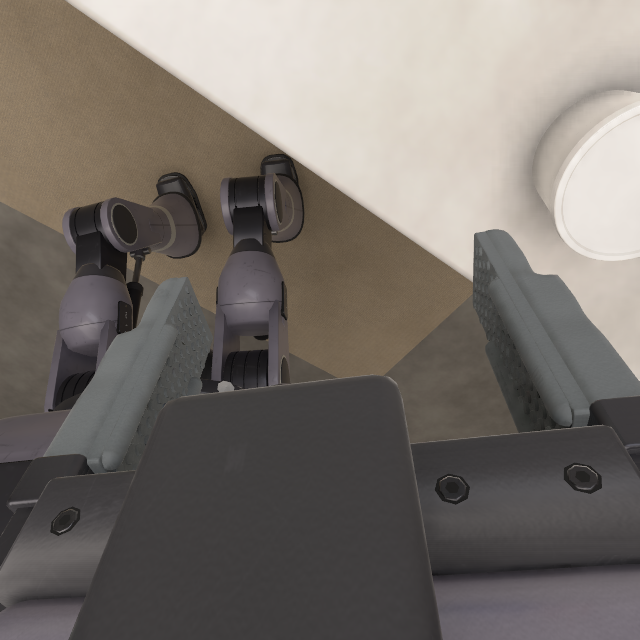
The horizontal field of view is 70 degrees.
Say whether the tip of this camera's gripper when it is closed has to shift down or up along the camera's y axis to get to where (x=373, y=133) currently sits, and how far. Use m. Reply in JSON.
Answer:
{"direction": "up", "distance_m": 0.151}

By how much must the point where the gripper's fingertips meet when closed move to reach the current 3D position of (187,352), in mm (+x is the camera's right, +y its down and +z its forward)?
(-47, 21, -12)

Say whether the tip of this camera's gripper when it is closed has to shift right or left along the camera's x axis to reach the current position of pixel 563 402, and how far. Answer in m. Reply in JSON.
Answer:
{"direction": "right", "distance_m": 0.042}

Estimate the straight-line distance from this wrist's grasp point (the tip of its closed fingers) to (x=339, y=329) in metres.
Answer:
1.430

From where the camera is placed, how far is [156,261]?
143.6 centimetres

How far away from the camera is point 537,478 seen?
64mm

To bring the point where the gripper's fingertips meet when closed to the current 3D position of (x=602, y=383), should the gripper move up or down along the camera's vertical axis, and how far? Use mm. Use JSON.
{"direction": "down", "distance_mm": 23}

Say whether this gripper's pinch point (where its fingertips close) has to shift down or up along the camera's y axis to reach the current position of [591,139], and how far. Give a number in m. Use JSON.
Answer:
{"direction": "up", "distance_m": 0.115}

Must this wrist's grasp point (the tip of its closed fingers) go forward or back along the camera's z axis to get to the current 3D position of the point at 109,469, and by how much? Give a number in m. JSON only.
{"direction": "back", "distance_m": 0.060}

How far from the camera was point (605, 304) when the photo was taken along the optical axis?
0.497 metres

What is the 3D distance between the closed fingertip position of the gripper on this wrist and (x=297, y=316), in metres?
1.399

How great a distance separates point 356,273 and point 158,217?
2.084 ft

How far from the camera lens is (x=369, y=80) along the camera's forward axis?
36.9cm

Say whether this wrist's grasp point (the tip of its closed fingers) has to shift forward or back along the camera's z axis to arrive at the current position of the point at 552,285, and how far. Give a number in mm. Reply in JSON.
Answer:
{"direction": "back", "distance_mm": 44}

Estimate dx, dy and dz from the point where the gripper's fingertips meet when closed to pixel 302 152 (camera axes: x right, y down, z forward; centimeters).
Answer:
(-2.0, -13.9, 24.7)

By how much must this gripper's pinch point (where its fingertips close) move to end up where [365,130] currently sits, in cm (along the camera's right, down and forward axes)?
(3.5, -15.3, 23.5)

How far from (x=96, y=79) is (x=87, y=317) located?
0.697 meters

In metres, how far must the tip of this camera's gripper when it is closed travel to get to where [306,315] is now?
1.395

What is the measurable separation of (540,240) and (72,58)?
1180mm

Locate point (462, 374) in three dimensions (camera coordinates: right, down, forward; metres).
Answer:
(0.538, 0.206, 1.714)
